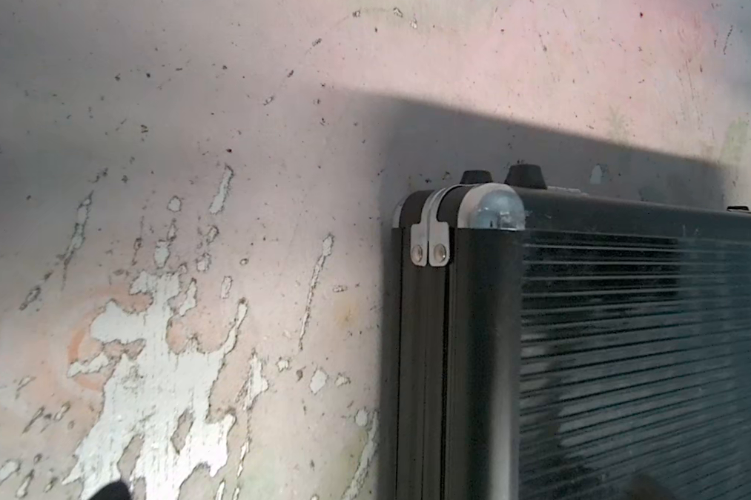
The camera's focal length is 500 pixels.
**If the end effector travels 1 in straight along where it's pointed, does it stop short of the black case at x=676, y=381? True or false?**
True

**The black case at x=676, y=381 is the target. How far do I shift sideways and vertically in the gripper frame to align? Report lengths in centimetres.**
Right 12.4 cm, then down 7.6 cm

